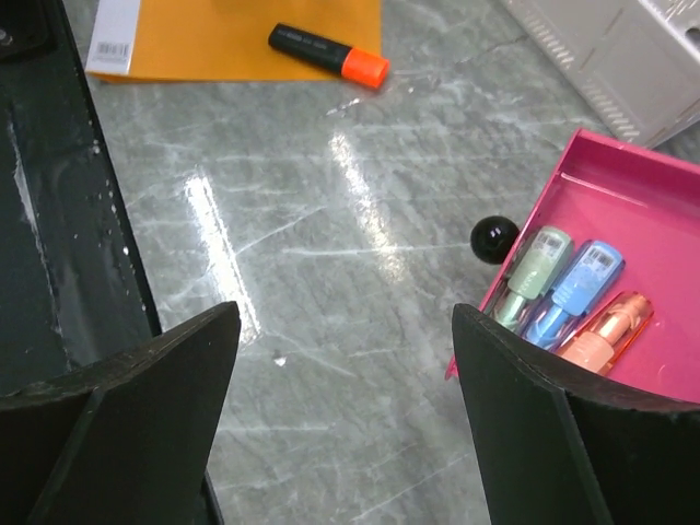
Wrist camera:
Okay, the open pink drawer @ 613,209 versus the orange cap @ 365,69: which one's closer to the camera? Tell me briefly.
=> The open pink drawer.
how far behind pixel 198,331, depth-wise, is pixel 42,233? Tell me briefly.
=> I'd say 8.7 inches.
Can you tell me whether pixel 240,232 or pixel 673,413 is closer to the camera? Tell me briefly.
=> Pixel 673,413 is the nearer one.
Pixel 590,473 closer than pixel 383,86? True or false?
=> True
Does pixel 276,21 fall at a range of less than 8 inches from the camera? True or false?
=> False
